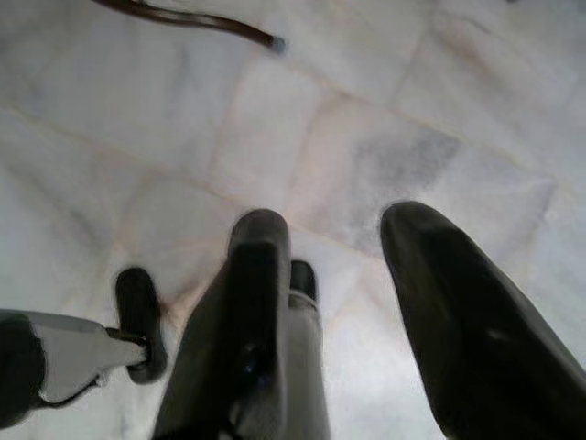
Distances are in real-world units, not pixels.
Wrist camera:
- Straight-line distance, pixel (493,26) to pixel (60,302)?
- 93.2 centimeters
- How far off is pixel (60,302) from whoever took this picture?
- 65.0 centimeters
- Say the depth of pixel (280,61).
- 67.7 centimeters
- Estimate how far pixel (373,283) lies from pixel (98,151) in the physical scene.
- 54.7 centimeters
